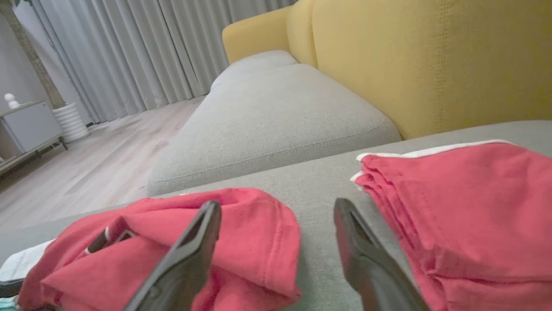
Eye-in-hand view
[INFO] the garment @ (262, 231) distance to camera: 18.0 cm.
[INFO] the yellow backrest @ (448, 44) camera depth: 46.7 cm.
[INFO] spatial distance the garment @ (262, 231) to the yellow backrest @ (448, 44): 46.5 cm.
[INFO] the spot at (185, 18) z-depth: 337.2 cm.
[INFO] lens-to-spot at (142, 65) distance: 350.6 cm.
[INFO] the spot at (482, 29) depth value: 44.5 cm.
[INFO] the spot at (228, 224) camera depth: 18.3 cm.
